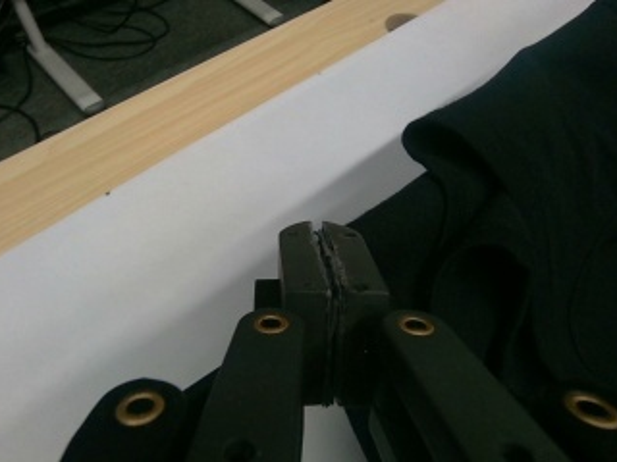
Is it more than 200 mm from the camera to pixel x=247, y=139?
Yes.
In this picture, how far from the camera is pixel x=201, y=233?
263 mm, roughly.
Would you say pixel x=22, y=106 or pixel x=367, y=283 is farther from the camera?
Pixel x=22, y=106 is further.
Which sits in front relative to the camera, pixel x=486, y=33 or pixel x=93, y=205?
Pixel x=93, y=205 is closer to the camera.
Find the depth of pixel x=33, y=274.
It's about 238 mm away.
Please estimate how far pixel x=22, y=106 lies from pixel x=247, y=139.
Close to 1294 mm.
